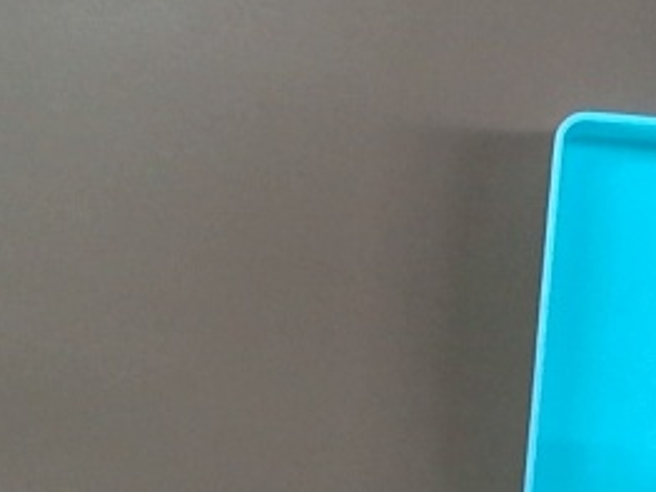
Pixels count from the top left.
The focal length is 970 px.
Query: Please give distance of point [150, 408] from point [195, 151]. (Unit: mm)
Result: Around 160 millimetres.
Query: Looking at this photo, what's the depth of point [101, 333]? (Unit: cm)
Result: About 61.6 centimetres.
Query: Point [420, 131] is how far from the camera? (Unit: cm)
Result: I'd estimate 56.7 centimetres.
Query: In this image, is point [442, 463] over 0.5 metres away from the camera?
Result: yes
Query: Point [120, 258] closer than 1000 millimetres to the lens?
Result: yes
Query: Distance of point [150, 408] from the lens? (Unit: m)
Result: Estimated at 0.617 metres.
